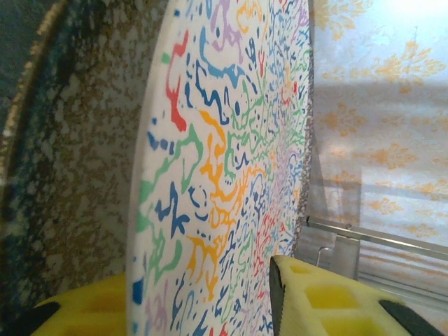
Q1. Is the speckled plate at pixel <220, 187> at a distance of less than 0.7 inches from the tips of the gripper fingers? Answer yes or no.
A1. no

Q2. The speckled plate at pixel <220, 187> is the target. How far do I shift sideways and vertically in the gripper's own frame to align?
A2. left: 0.1 inches, then up: 0.9 inches

